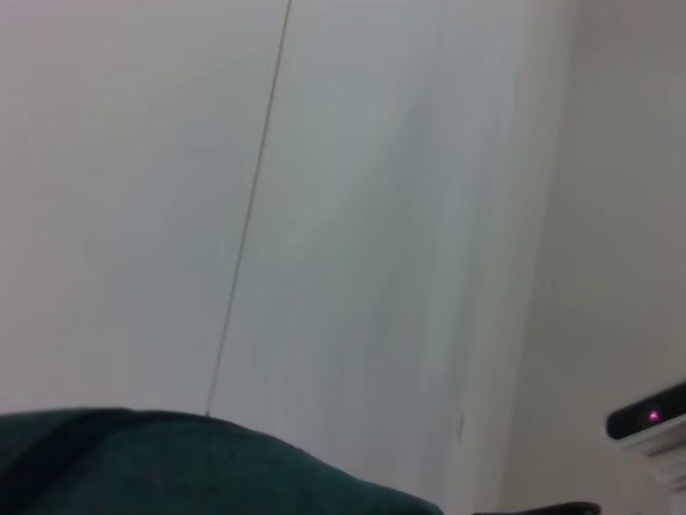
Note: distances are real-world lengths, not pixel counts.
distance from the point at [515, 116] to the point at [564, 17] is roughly 32.4 centimeters
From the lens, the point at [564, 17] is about 144.6 centimeters away.
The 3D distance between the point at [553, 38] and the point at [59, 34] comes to 114.4 centimeters.
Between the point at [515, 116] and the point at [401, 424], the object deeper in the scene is the point at [515, 116].
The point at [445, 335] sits 109.9 centimeters from the camera.
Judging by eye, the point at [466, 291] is 115.4 centimeters from the camera.
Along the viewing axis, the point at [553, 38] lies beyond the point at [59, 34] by 94.7 centimeters.
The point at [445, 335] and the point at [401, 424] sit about 16.7 centimeters from each other.
